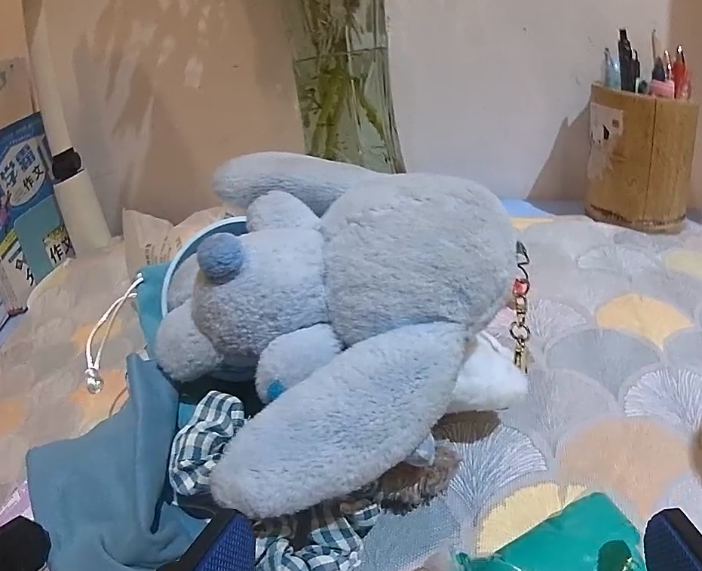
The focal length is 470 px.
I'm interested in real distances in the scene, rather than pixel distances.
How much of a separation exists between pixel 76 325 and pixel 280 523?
0.318 metres

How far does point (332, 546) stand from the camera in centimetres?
12.5

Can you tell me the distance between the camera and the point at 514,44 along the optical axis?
14.08 inches

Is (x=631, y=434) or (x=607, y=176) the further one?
(x=607, y=176)

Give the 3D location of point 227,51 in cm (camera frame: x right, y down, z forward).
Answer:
(-13.3, -23.7, 41.7)

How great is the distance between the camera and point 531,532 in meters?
0.112

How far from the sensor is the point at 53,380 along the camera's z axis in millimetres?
289

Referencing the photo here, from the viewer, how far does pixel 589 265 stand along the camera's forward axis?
0.914ft

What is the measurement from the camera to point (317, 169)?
0.612ft

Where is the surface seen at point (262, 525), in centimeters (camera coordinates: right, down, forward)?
(-2.8, 6.7, 12.1)

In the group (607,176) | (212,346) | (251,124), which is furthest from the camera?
(251,124)

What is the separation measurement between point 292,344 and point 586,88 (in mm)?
370

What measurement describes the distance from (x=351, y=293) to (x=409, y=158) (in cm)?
32.3

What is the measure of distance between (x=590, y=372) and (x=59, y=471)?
0.233 metres

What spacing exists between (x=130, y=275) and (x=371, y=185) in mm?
233

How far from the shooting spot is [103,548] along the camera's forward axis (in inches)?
4.69

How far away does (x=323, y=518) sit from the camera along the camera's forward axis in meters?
0.126

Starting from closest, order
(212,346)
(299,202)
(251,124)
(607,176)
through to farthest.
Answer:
1. (212,346)
2. (299,202)
3. (607,176)
4. (251,124)

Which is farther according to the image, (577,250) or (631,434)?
(577,250)

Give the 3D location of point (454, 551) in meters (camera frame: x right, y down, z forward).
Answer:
(0.032, 0.088, 0.135)

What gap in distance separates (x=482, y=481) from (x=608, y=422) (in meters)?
0.063

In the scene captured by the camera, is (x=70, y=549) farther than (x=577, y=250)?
No

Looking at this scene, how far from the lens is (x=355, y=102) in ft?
1.192
